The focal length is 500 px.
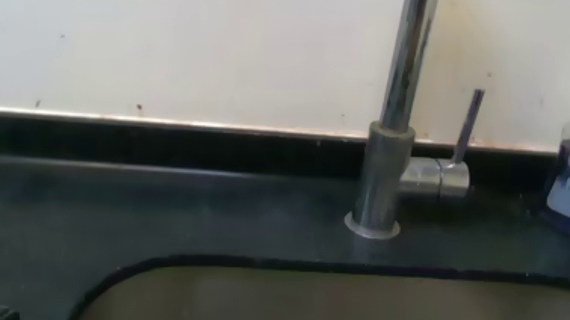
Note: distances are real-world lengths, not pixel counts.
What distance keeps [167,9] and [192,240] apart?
215 mm

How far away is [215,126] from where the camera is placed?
19.59 inches

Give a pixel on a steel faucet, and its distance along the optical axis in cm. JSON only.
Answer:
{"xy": [405, 77], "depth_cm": 37.5}

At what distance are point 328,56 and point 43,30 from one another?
271 mm

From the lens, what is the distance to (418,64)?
372 mm

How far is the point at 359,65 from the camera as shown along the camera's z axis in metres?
0.485

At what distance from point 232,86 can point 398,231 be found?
20.9cm

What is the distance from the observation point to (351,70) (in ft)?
1.597

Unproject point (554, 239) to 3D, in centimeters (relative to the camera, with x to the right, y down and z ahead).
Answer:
(24.5, 7.3, 45.9)

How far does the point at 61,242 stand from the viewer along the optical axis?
38.1 cm

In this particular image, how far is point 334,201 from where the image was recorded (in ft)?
1.569

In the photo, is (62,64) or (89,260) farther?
(62,64)

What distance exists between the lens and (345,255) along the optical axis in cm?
40.0

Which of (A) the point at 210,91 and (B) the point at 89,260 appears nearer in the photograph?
(B) the point at 89,260

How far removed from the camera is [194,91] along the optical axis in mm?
488

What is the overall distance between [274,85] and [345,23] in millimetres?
89

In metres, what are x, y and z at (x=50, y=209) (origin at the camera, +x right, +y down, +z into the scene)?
(-0.204, 0.043, 0.421)
